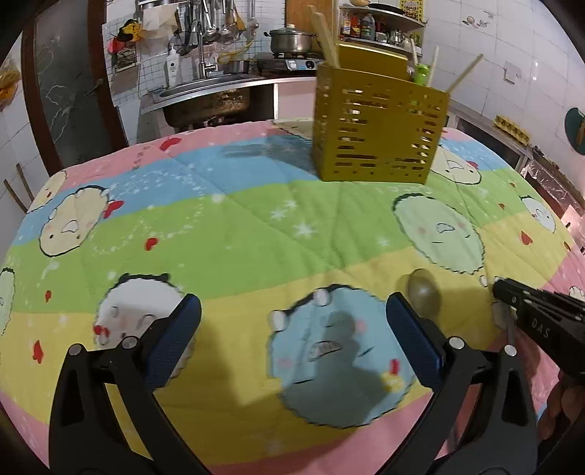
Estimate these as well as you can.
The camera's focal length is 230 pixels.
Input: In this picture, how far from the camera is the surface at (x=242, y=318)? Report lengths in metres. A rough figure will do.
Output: 0.14 metres
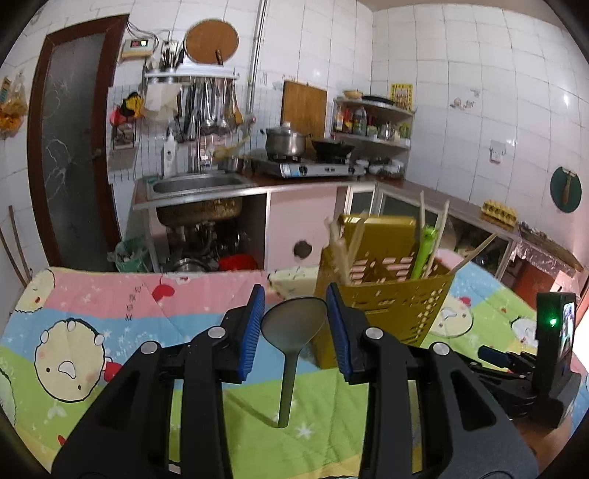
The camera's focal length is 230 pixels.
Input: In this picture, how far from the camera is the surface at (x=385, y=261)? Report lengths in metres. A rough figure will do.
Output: 0.28 metres
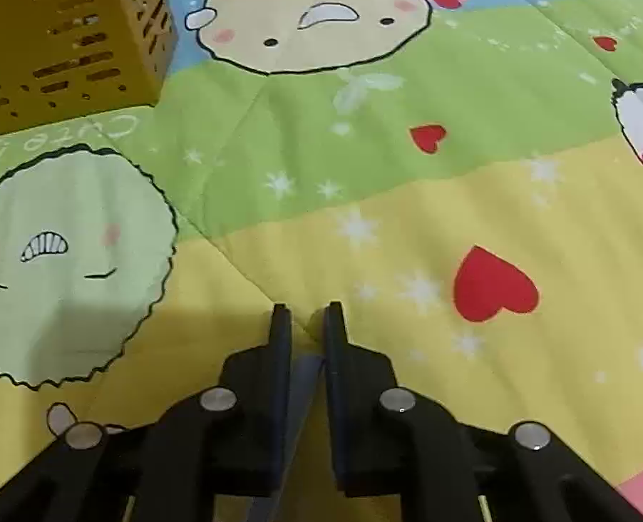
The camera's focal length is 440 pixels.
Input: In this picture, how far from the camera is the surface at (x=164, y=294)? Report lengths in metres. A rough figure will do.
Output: 0.14 metres
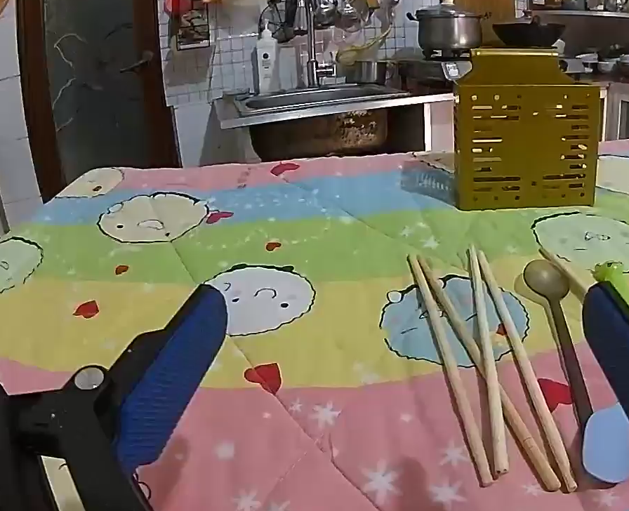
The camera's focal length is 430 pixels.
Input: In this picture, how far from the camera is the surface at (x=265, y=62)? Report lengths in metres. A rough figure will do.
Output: 1.52 metres
